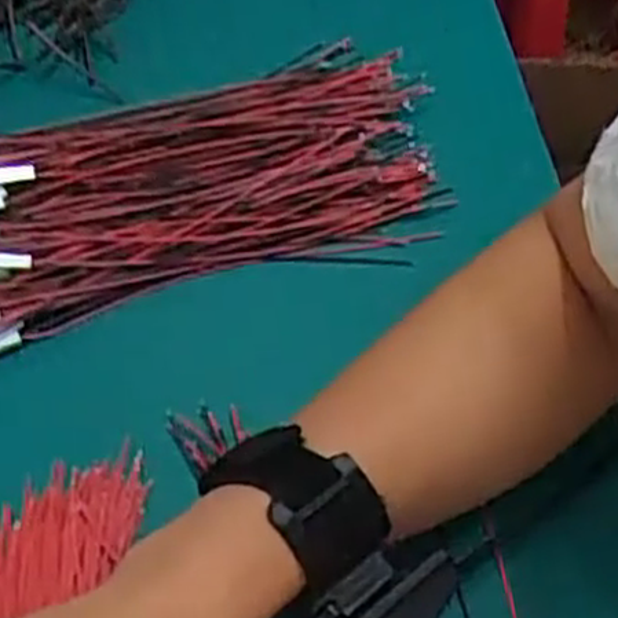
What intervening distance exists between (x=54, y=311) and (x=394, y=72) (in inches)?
8.74

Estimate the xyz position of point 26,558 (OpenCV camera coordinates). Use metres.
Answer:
(-0.111, 0.099, 0.424)

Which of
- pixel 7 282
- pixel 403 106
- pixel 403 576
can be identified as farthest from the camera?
pixel 403 106

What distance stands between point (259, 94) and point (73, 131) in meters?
0.096

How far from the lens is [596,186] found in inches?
14.37

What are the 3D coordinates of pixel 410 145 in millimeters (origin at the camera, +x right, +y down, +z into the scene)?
(53, -84, 546)

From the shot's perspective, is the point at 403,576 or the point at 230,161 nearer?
the point at 403,576

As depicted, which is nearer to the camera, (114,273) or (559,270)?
(559,270)

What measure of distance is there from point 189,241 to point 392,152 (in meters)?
0.114

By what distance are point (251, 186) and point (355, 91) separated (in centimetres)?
8.4

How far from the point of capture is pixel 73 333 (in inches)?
19.89

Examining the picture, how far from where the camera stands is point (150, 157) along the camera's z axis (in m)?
0.547

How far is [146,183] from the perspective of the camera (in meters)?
0.538

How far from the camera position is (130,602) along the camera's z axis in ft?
1.014

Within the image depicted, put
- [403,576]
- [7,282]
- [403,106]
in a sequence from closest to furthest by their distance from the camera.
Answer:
1. [403,576]
2. [7,282]
3. [403,106]

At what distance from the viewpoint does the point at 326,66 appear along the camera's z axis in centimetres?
58.7

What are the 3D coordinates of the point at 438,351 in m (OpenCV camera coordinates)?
(0.047, 0.015, 0.381)

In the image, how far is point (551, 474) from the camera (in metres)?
0.407

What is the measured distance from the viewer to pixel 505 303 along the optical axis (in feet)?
1.267

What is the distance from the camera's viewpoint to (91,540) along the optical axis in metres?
0.433

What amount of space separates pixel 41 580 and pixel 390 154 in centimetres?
26.5
